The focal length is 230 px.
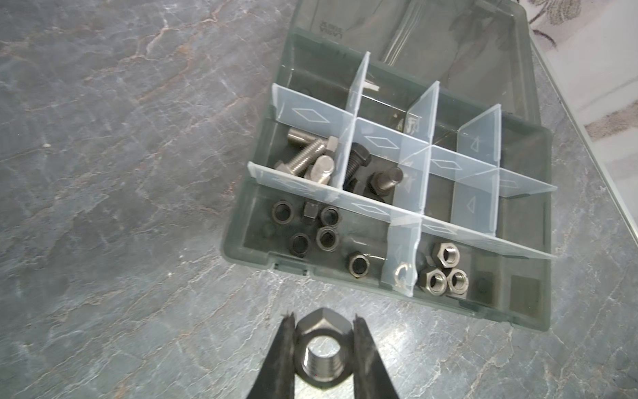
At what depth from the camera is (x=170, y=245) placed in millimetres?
205

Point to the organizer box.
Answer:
[521, 315]

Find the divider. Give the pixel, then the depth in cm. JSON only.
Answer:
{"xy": [401, 250], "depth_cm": 20.4}

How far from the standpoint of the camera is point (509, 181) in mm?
230

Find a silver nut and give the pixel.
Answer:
(321,358)

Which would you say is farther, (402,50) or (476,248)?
(402,50)

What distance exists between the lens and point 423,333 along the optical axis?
232mm

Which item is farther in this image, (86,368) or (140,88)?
(140,88)

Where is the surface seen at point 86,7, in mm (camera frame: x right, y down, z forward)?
(-224, -172, 225)

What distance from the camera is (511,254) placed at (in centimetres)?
23.5

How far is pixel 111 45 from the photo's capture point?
0.733 feet

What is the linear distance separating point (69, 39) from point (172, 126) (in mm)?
118

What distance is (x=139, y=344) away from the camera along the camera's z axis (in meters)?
0.189

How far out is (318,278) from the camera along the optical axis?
0.177 meters

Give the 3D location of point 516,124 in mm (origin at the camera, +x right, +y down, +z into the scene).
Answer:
(215, -76, 245)

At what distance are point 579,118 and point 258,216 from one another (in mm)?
550

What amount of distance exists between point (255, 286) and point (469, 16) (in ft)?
1.398

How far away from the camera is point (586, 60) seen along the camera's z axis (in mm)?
351

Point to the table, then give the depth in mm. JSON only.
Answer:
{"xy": [130, 173], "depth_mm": 208}

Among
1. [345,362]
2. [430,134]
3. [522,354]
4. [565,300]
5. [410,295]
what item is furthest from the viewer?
[565,300]

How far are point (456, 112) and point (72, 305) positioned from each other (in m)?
0.390
